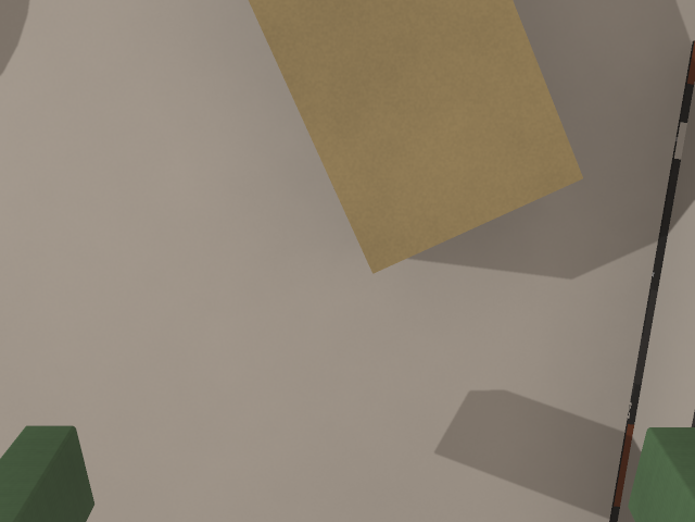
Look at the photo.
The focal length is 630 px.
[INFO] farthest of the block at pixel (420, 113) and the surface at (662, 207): the surface at (662, 207)
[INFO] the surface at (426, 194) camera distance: 14 centimetres
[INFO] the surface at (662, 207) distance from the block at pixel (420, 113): 9 centimetres
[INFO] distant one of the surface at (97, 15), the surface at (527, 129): the surface at (97, 15)
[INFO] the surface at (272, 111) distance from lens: 17 centimetres
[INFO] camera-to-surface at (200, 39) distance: 17 centimetres
